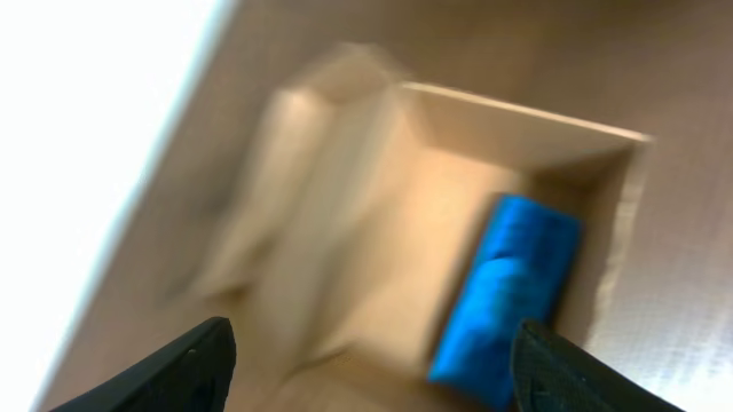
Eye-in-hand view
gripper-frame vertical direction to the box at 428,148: down
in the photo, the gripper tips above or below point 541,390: above
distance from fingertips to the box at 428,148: 10.1 inches
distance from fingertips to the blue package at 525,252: 8.1 inches
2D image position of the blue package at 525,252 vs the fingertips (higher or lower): higher
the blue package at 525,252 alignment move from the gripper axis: 4.4 inches right and 3.0 inches down
